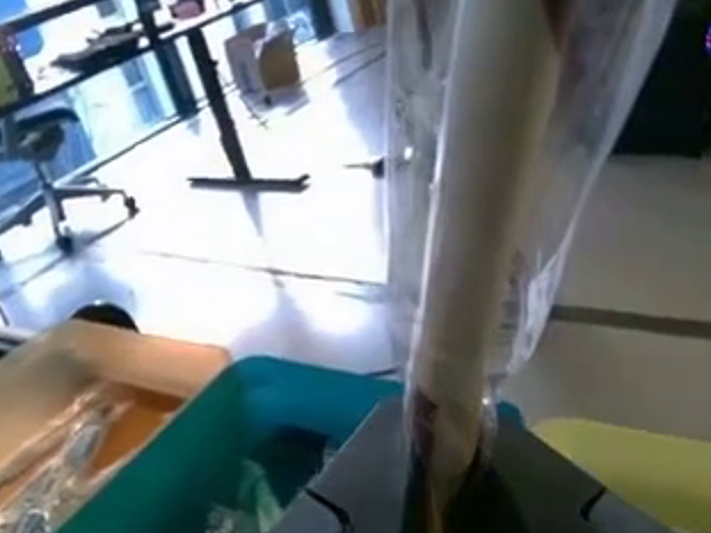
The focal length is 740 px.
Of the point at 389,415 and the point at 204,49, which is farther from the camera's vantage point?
the point at 204,49

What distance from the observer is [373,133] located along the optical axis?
3635mm

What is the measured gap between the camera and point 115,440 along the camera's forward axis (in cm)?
48.9

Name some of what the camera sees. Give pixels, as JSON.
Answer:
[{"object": "wrapped toothbrush", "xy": [481, 229]}]

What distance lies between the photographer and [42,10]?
3731 mm

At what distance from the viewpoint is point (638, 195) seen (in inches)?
97.10

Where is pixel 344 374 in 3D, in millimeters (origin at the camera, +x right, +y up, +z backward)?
(-6, -58, -396)

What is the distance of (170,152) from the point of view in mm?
4191

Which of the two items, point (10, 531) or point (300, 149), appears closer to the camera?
point (10, 531)

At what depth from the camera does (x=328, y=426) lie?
424mm

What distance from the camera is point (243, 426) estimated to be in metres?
0.44

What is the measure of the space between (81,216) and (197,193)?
619mm

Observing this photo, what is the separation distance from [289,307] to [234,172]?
132.4 cm

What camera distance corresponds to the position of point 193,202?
3.49m

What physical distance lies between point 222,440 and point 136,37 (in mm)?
2535

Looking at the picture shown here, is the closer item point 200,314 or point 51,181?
point 200,314

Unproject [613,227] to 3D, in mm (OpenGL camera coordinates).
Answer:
(818, 122, -2328)

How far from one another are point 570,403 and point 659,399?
19.4 cm
